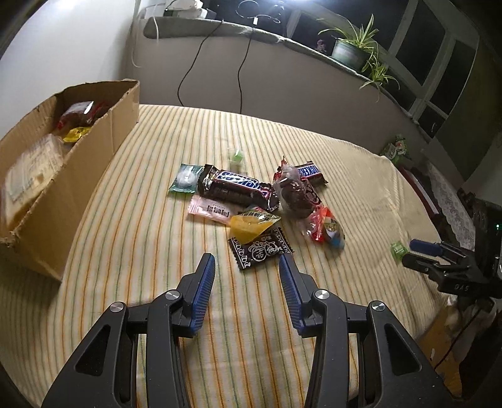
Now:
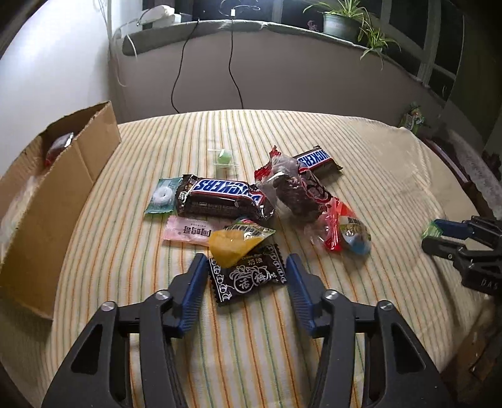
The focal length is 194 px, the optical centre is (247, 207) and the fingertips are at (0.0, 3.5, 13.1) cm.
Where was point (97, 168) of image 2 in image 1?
[118, 141]
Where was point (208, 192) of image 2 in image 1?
[229, 182]
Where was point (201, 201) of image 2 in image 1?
[223, 188]
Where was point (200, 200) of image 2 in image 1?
[223, 187]
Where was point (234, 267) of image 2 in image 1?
[251, 243]
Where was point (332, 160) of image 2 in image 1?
[321, 175]
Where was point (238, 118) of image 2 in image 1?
[246, 124]
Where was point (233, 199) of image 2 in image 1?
[249, 191]
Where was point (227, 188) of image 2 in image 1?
[245, 182]
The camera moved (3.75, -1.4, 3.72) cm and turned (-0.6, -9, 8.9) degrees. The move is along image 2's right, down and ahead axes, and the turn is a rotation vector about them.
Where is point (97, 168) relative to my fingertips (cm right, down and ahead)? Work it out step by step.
In image 1: (118, 141)
Lens distortion: too large to triangulate
Estimated depth ≈ 16.6 cm
Right of the camera ≈ -16.9 cm
Down from the camera ≈ -4.4 cm
From the fingertips = (right, down, depth) - fingertips = (-16.9, -4.4, 16.6) - (0.0, 3.5, 13.1) = (-16.9, -7.9, 3.5) cm
Is that point where the fingertips would close? no
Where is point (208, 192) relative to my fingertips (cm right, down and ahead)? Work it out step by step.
In image 1: (229, 182)
Lens distortion: small
Corrected for the turn = (229, 182) rotated by (0.6, 9, -8.9) degrees = (256, 181)
Disparity in x = 256 - 208 = 48 px
Pixels from centre = 256 - 247 = 9 px
Depth = (focal length * move right - pixels from centre * move ahead) / disparity = (194 * 3.75 - 9 * 3.72) / 48 = (727.5 - 33.48) / 48 = 694.02 / 48 = 14.5 cm
Right of the camera = (x - centre x) * depth / focal length = (208 - 247) * 14.5 / 194 = -2.9 cm
Down from the camera = (y - centre y) * depth / focal length = (192 - 207) * 14.5 / 194 = -1.1 cm
From the fingertips = (right, down, depth) - fingertips = (-2.9, -1.1, 14.5) - (0.0, 3.5, 13.1) = (-2.9, -4.6, 1.4) cm
Is that point where the fingertips would close? no
